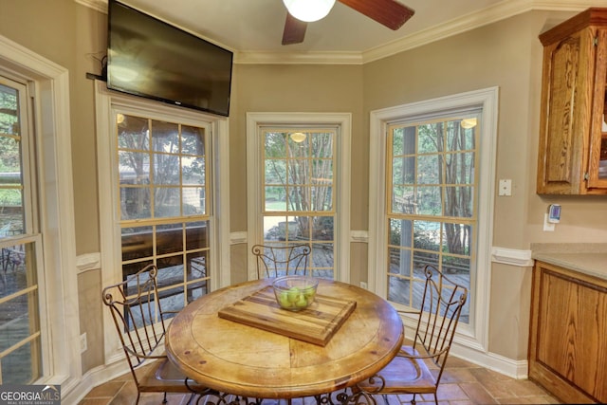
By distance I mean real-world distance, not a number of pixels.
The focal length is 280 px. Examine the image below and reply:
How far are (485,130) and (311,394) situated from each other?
2157 mm

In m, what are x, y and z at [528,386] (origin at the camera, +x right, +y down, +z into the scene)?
(1.57, 1.29, 1.97)

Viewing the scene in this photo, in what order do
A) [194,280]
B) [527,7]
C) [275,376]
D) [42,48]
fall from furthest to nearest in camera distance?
[194,280], [527,7], [42,48], [275,376]

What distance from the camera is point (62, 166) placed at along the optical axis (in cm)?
173

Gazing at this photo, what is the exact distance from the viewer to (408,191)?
2656 millimetres

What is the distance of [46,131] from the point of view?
169cm

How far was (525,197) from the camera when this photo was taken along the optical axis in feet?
6.58

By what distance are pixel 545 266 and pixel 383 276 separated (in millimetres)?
1257

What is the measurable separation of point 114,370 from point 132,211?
1171 mm

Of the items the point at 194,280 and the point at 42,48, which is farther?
the point at 194,280

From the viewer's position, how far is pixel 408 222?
2.68 metres

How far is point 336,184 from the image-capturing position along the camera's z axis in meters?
2.87

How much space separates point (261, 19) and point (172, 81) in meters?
0.84

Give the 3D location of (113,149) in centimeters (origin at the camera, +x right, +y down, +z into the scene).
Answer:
(-139, -39, 205)

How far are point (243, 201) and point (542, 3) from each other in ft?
9.02

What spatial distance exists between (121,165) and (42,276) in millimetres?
877

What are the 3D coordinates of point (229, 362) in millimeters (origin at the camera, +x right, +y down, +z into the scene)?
(-274, 597, 1050)

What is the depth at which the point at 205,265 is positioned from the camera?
8.86 feet

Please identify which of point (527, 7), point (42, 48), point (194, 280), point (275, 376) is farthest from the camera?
point (194, 280)

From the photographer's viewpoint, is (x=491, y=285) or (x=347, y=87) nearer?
(x=491, y=285)

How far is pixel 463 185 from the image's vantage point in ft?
7.70

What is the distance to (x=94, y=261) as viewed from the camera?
6.35ft
